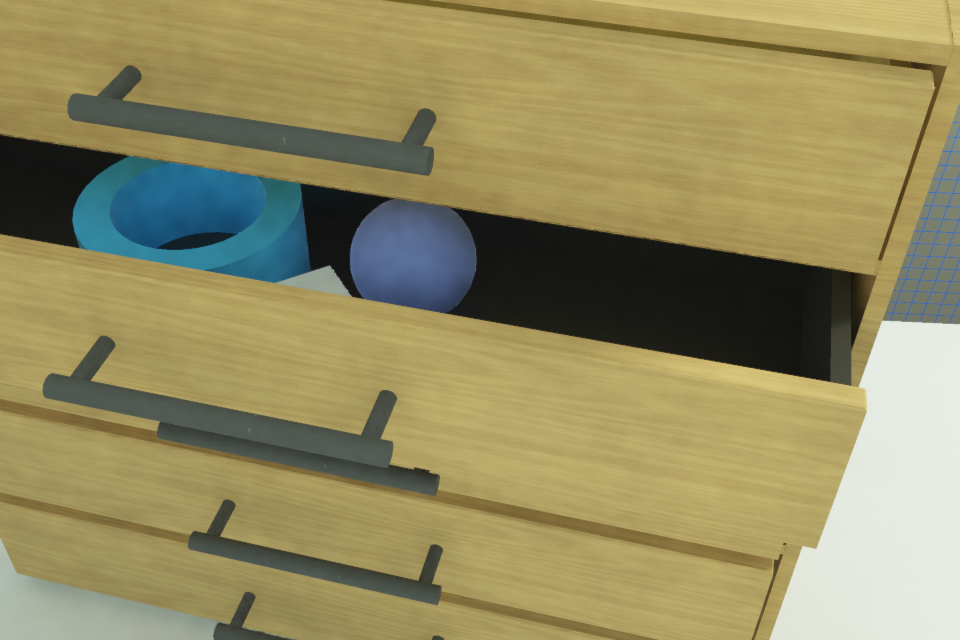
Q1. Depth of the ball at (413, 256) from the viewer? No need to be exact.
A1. approximately 0.51 m

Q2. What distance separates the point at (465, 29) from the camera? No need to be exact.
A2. approximately 0.41 m

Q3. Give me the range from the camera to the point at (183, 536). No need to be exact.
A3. approximately 0.70 m

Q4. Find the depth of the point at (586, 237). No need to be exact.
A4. approximately 0.58 m

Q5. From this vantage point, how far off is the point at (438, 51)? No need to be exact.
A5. approximately 0.42 m

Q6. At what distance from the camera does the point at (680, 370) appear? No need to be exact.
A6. approximately 0.41 m

